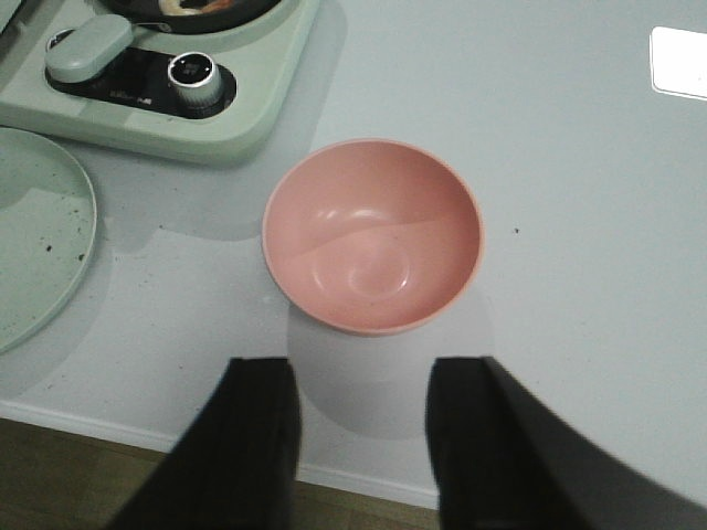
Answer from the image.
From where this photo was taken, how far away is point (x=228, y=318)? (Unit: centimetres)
35.2
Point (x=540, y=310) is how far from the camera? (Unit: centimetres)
35.2
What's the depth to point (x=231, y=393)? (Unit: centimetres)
9.7
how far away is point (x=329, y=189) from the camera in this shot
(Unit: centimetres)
34.7
